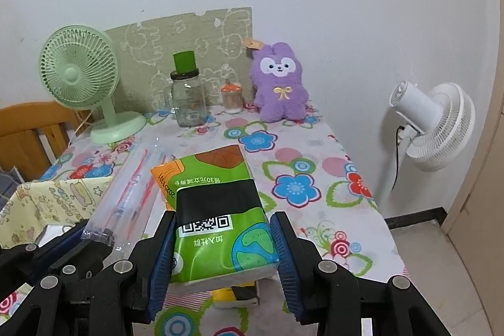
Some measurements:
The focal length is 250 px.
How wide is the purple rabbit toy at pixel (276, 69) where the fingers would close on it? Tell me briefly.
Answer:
Around 0.118 meters, I'd say.
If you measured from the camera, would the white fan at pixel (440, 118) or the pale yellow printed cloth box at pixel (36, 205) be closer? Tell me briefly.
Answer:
Closer: the pale yellow printed cloth box
